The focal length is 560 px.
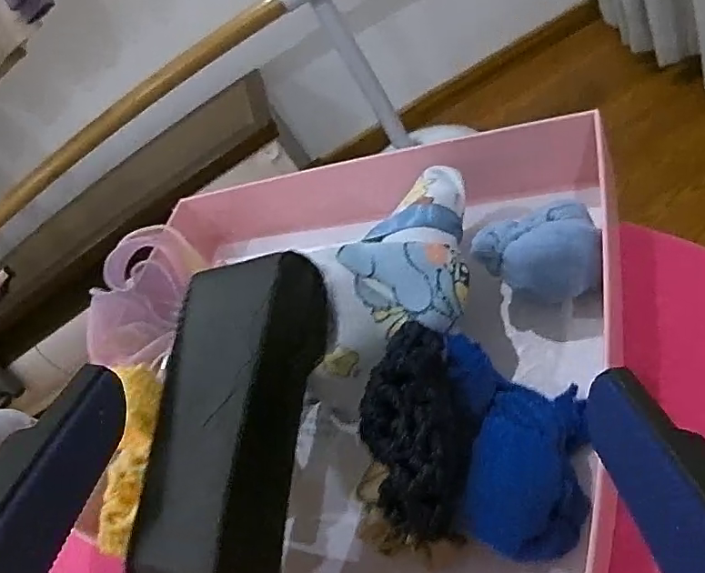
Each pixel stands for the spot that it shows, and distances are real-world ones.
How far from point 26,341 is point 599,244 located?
156.2 centimetres

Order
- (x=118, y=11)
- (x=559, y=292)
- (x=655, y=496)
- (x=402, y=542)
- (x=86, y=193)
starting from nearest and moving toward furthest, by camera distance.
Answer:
(x=655, y=496) → (x=402, y=542) → (x=559, y=292) → (x=118, y=11) → (x=86, y=193)

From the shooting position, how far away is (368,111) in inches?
61.58

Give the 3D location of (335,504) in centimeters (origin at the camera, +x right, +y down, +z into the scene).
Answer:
(-0.8, 9.7, 23.7)

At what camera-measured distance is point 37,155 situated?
138.0 centimetres

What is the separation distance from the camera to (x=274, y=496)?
18.1cm

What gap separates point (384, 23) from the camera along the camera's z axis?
1414mm

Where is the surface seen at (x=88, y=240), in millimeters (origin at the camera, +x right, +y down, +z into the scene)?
(-648, -99, 1273)

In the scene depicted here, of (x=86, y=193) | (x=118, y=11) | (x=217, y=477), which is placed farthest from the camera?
(x=86, y=193)

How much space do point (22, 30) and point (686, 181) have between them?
4.620ft

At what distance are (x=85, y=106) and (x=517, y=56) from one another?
49.83 inches

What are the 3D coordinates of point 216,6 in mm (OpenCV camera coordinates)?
(-347, -694, 1256)

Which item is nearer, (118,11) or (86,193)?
(118,11)

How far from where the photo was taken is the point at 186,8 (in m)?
1.239

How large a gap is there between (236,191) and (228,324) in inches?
6.38

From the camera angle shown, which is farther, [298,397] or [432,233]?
[432,233]

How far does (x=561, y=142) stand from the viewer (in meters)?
0.252

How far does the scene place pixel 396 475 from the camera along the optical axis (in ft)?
0.581

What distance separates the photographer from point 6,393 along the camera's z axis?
136.5 cm

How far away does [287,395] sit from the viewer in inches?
7.73

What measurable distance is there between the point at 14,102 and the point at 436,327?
1492mm

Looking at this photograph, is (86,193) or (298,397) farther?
(86,193)

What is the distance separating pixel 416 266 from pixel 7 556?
185 millimetres
